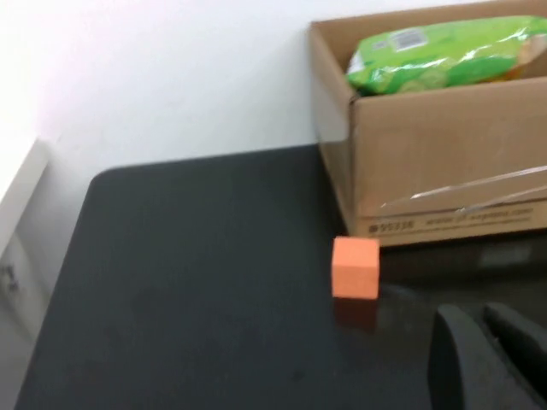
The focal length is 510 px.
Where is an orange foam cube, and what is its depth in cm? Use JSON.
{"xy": [355, 255], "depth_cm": 42.6}
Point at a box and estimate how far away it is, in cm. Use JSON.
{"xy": [439, 164], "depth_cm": 42.6}
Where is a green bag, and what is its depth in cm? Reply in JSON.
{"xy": [470, 51], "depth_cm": 49.0}
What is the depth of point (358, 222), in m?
0.459
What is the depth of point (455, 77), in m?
0.502
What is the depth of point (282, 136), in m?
0.652
